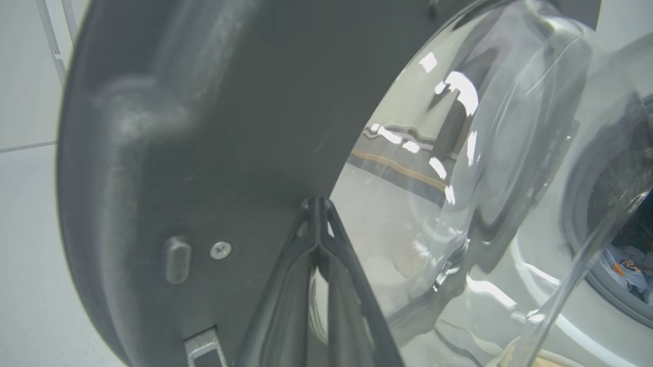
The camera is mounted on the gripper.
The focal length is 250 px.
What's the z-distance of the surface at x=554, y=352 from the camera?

36.2 cm

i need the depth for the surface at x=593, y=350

33.8 cm

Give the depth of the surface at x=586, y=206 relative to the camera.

32.6 cm

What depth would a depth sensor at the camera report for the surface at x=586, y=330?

34.7 cm

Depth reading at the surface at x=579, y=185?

32.2 cm

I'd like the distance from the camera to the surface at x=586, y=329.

34.7 cm

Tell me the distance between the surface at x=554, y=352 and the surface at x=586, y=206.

23.6 cm

